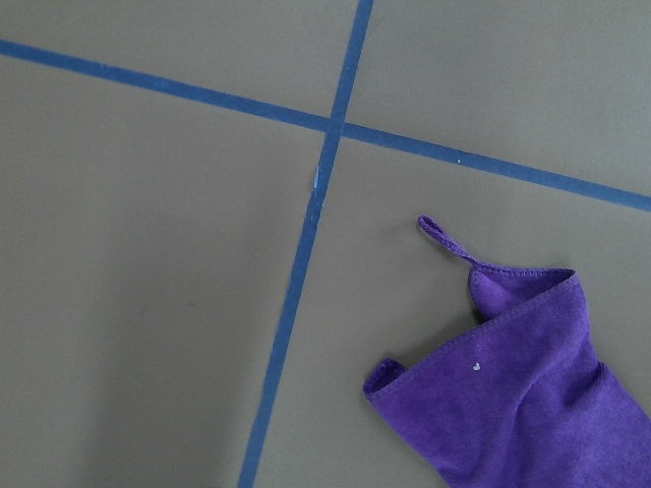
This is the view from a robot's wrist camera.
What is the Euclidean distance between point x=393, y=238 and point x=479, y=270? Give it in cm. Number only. 6.2
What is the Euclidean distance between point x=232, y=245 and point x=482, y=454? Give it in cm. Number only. 20.5
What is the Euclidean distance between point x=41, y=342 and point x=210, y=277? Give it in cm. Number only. 11.6
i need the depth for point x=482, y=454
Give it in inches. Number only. 11.3
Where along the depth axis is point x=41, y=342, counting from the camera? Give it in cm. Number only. 30.5
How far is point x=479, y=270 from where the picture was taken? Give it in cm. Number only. 31.7
